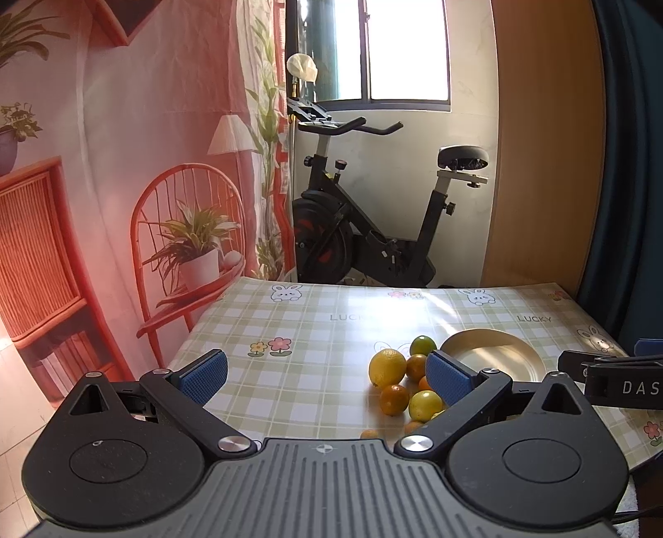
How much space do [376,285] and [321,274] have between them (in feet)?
0.917

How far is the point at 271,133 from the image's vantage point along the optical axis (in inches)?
42.07

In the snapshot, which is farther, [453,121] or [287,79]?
[287,79]

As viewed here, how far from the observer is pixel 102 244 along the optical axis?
1.666 feet

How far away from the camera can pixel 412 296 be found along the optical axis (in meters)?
0.677

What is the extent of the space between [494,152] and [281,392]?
130.9 centimetres

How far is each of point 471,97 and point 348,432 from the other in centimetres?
137.8

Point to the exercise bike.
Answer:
(370, 226)

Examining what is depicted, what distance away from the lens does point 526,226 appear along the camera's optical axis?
2.290ft

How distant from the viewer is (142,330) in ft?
2.093

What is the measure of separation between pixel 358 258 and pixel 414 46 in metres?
1.176

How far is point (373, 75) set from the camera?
1.416 meters

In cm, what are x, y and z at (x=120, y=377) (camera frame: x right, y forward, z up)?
(-46.5, 56.9, -22.3)

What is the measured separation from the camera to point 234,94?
0.794 meters

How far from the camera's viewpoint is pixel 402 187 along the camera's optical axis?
1480 millimetres

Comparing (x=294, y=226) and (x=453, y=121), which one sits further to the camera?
(x=294, y=226)

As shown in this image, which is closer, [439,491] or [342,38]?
[439,491]

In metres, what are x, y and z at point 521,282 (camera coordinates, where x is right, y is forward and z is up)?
(0.565, 0.765, -0.007)
